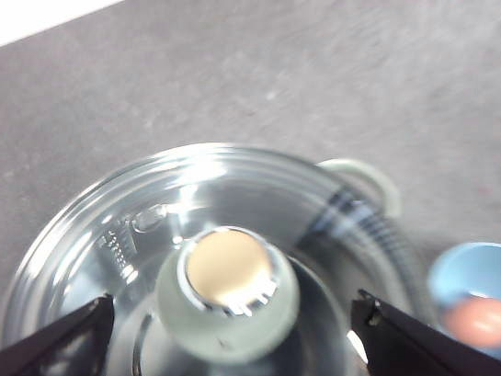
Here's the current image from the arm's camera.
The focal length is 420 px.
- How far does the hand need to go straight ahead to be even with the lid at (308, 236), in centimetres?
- 16.9 cm
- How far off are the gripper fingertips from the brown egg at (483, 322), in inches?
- 11.7 in
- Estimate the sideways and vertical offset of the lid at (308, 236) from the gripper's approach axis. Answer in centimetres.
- right: 5.4 cm, then down: 4.6 cm
